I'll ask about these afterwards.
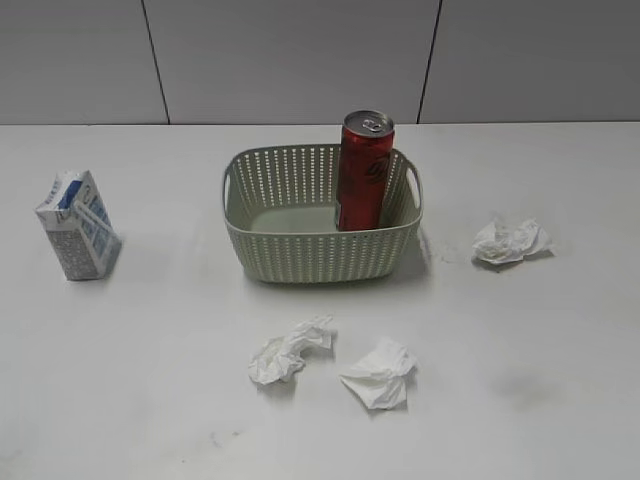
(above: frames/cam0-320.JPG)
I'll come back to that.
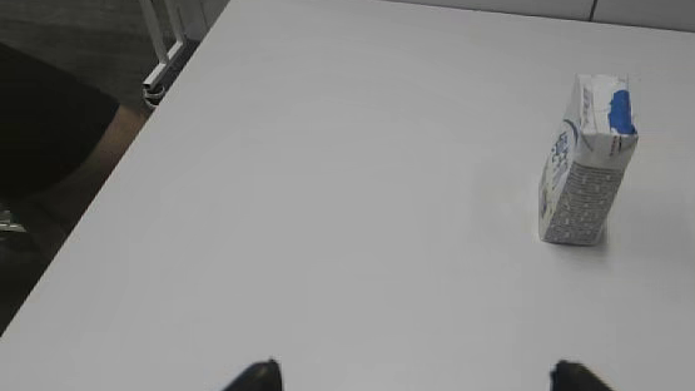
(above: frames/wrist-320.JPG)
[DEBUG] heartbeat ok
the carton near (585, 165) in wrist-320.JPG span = 118 mm.
